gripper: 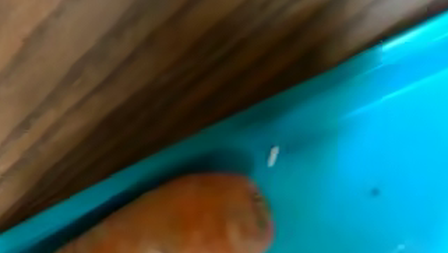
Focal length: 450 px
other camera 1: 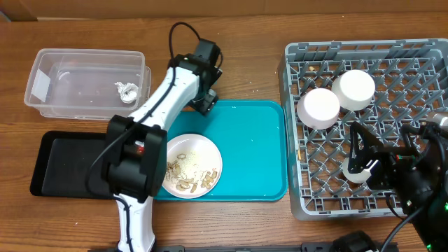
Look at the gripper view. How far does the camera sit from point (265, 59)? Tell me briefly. 125 millimeters.
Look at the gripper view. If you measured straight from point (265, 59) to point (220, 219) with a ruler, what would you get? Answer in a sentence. It comes to 45 millimeters.
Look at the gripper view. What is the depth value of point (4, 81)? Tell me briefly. Looks like 136 millimeters.
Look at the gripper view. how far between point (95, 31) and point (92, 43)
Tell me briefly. About 4 millimeters apart.
